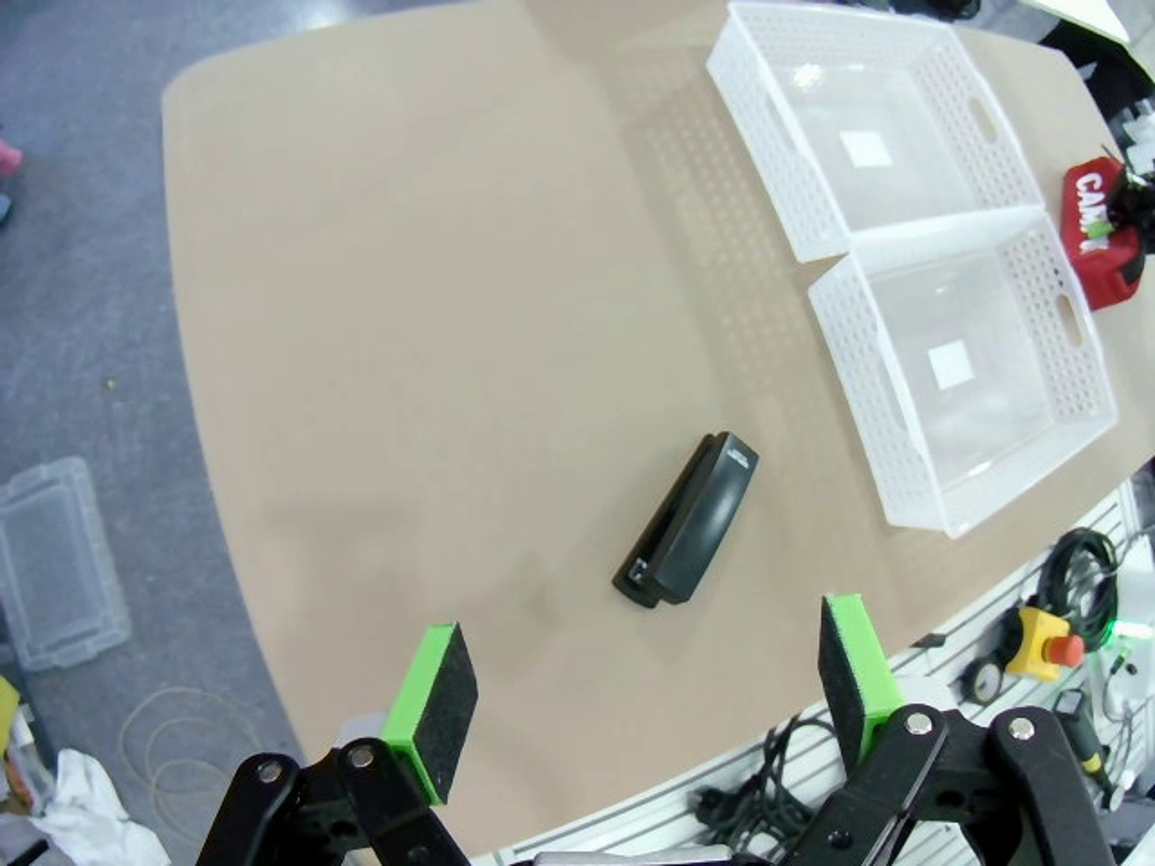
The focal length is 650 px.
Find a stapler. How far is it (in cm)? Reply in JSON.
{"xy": [690, 520], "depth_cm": 37.8}
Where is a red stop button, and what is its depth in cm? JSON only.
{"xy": [1044, 641], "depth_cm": 59.9}
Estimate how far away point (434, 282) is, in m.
0.41
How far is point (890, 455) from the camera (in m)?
0.44
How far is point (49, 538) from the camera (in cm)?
101.3
